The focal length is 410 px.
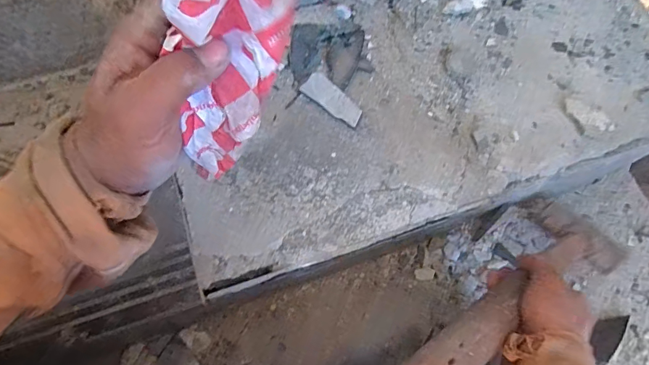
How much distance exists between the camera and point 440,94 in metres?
0.459

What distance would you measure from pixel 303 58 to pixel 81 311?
33.4 centimetres

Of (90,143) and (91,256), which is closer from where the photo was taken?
(90,143)

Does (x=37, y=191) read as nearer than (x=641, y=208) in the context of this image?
Yes

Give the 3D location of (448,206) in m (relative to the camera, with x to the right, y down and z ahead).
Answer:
(0.124, 0.024, 0.414)

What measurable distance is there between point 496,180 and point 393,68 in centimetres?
17.0

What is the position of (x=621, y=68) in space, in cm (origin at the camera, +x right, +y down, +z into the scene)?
(33.4, -12.8, 46.5)

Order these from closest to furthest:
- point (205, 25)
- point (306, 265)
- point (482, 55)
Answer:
point (205, 25)
point (306, 265)
point (482, 55)

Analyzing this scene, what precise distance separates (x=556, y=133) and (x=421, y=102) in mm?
146

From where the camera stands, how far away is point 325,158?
1.427 ft

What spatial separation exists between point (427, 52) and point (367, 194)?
0.189 meters

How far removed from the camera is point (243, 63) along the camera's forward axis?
222 millimetres

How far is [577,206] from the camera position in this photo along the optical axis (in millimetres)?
579

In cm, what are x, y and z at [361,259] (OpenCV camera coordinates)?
(5.0, 10.3, 55.6)

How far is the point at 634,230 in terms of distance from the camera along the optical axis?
560 millimetres

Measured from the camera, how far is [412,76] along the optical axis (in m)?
0.470

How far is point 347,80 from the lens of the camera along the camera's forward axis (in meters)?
0.467

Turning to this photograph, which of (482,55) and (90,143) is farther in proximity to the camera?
(482,55)

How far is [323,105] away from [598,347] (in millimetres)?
449

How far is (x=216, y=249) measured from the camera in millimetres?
399

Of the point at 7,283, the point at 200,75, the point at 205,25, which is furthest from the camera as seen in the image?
the point at 7,283

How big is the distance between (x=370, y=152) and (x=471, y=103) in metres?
0.127

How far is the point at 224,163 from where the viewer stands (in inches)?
10.58
